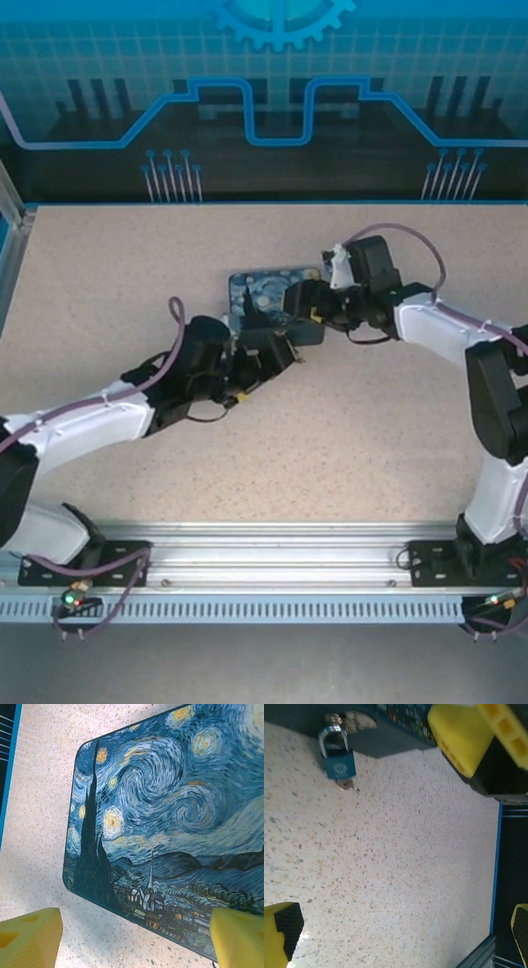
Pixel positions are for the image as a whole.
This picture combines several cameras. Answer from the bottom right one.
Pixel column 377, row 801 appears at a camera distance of 24.0cm.
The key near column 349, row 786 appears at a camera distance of 20.6cm.
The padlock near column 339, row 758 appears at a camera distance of 16.2cm.
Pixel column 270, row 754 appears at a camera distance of 15.7cm.
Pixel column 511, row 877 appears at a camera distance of 62.8cm.
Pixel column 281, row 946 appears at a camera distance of 8.2cm.
